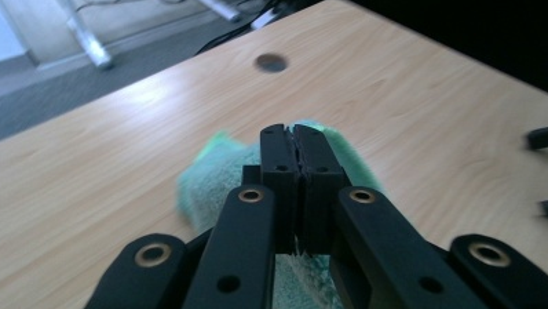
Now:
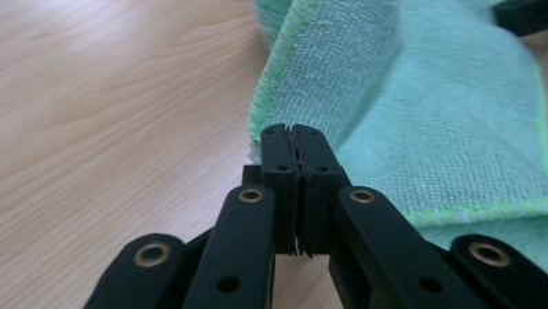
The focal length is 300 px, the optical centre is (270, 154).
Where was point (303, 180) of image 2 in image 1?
on the gripper
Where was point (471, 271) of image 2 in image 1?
on the gripper
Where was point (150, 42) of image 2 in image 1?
hidden
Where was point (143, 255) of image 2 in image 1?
on the gripper
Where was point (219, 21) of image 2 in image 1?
hidden
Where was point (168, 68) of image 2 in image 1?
hidden
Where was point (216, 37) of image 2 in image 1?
hidden
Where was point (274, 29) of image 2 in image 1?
hidden
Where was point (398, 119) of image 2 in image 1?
hidden
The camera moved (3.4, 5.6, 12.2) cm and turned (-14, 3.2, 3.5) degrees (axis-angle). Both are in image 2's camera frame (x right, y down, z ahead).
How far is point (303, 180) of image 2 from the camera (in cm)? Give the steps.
Match in image 1: it moves with the camera, so can't triangulate
Depth ≈ 8.3 cm
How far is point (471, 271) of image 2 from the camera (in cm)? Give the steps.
Match in image 1: it moves with the camera, so can't triangulate
Depth ≈ 5.6 cm
